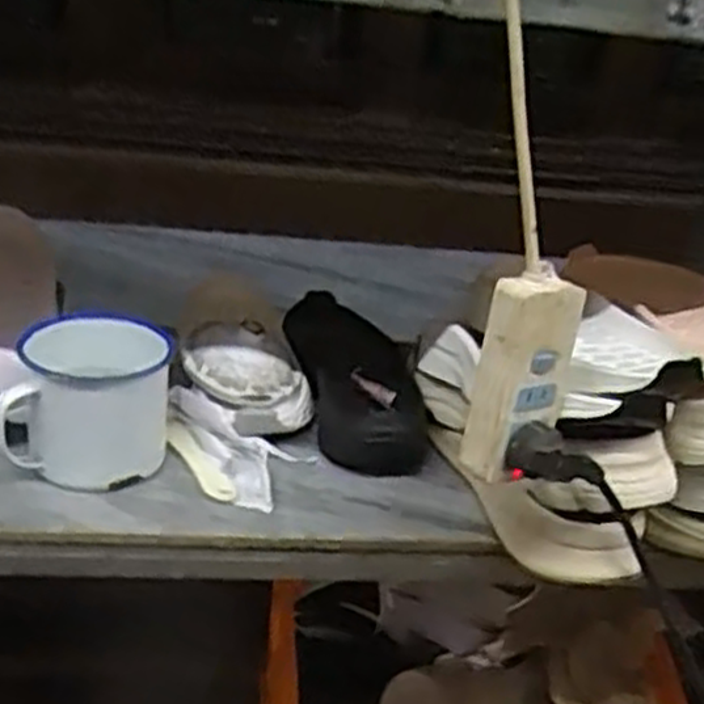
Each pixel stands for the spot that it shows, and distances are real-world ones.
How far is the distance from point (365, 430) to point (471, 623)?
0.666 metres

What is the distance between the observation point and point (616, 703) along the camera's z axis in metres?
0.966

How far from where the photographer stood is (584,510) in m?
0.661

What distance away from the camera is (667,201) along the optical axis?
2384 millimetres

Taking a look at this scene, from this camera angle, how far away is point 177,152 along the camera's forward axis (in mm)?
2108

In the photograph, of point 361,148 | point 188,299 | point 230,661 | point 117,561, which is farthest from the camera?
point 361,148

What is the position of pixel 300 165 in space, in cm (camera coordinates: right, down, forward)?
(-11.0, -40.2, 219.7)

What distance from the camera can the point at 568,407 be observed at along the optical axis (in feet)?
2.062

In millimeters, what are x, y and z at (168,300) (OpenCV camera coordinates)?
(-195, -53, 1067)

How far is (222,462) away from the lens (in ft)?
2.508

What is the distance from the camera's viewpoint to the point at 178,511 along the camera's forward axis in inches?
27.95

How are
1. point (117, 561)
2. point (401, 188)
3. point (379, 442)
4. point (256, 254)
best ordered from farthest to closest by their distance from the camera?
point (401, 188), point (256, 254), point (379, 442), point (117, 561)

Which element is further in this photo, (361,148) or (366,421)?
(361,148)

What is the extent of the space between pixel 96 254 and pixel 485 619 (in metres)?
0.705

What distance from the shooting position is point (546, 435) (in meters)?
0.610

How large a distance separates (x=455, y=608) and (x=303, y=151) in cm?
122.4

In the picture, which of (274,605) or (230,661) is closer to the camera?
(274,605)

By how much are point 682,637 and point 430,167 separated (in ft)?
4.369

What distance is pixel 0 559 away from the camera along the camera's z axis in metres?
0.675

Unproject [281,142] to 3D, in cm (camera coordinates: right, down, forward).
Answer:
(-15.7, -46.6, 226.2)

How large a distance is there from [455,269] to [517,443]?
2.048ft

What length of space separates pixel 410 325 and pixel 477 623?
484mm

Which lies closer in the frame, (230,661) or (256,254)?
(256,254)
